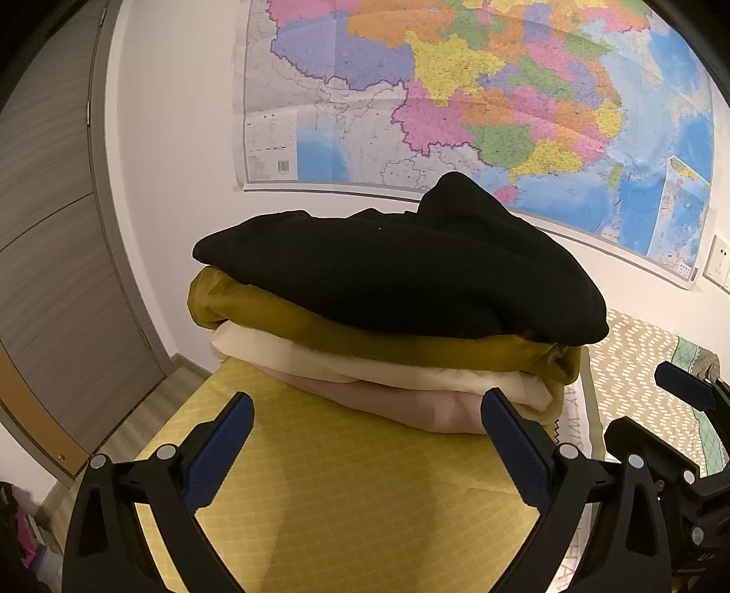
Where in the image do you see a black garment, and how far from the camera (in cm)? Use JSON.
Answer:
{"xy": [402, 273], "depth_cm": 21.5}

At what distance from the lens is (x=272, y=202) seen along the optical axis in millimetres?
526

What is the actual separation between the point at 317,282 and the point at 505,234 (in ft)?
0.568

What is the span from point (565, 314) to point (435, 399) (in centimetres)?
13.5

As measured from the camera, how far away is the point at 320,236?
24.9 centimetres

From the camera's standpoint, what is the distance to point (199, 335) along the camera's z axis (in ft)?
3.290

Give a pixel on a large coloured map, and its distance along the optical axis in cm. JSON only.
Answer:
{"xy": [456, 91], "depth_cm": 29.6}

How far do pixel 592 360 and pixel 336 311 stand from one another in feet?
1.235

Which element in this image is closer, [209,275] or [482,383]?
[482,383]

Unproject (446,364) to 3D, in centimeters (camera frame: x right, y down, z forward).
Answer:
(6.8, 4.3, 22.8)

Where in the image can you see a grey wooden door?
(46, 227)

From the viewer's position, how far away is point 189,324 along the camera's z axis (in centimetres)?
99.2

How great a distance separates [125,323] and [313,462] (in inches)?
49.20

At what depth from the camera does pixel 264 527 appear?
0.158 m

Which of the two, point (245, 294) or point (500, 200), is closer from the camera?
point (245, 294)

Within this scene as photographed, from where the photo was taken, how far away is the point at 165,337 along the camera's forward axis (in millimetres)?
1149

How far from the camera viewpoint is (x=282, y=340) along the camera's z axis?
0.265 m

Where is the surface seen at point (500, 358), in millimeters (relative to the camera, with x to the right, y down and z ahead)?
(115, 39, 220)

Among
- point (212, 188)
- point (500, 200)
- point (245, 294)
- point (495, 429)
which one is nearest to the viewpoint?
point (495, 429)

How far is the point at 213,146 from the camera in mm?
493

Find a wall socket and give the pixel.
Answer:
[718,260]

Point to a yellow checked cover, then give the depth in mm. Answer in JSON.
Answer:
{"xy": [342, 501], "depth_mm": 186}
